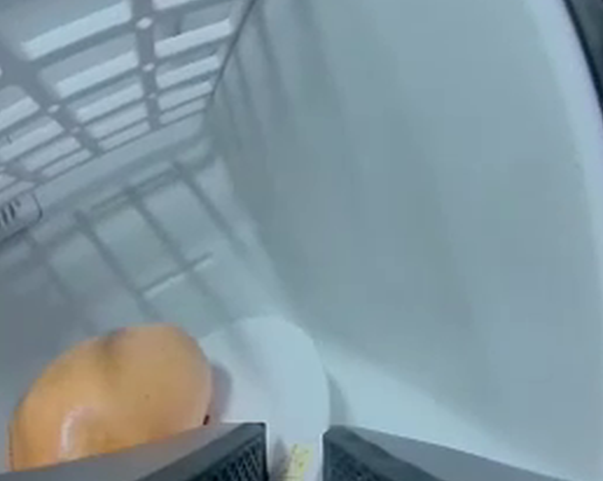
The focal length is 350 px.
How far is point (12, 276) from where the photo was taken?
18.5 centimetres

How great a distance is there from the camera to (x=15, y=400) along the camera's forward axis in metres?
0.18

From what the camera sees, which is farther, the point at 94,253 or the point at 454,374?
the point at 94,253

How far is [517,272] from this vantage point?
6.8cm

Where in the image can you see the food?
(113, 398)

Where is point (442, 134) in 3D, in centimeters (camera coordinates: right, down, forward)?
(2.9, -2.2, 6.9)

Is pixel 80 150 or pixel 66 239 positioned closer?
pixel 80 150

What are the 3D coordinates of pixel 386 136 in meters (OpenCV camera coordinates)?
(0.021, -0.025, 0.084)

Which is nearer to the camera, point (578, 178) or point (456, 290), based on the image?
point (578, 178)

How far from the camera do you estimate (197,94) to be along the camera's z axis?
173 mm

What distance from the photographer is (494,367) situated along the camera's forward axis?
0.09 m

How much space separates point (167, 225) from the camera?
0.719 feet

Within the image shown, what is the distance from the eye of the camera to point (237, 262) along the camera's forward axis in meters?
0.23

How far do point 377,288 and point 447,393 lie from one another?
0.149 feet

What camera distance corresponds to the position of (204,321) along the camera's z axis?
0.23 meters

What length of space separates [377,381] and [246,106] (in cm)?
13.6

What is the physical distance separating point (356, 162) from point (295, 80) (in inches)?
1.28

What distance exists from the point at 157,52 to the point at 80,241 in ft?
0.48
